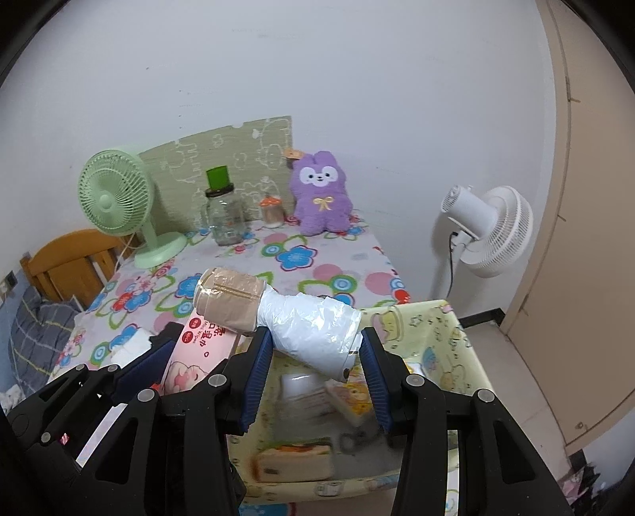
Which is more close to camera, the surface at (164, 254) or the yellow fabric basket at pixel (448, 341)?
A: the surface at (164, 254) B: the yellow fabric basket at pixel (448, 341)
B: the yellow fabric basket at pixel (448, 341)
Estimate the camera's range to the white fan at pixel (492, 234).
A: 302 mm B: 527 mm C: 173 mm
B: 527 mm
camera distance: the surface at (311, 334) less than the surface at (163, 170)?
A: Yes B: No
A: Yes
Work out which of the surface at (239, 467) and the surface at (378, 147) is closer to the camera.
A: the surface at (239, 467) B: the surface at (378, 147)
A: the surface at (239, 467)
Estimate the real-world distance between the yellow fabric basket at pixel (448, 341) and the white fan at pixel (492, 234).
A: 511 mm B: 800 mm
A: 511 mm
